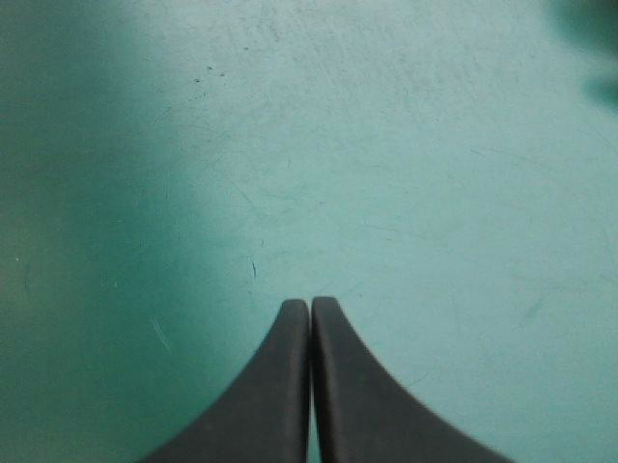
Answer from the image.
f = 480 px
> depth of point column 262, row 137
approx. 28.3 cm
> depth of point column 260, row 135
approx. 28.4 cm
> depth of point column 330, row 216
approx. 26.3 cm
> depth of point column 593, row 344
approx. 24.1 cm
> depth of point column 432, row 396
approx. 22.6 cm
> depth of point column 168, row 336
approx. 23.1 cm
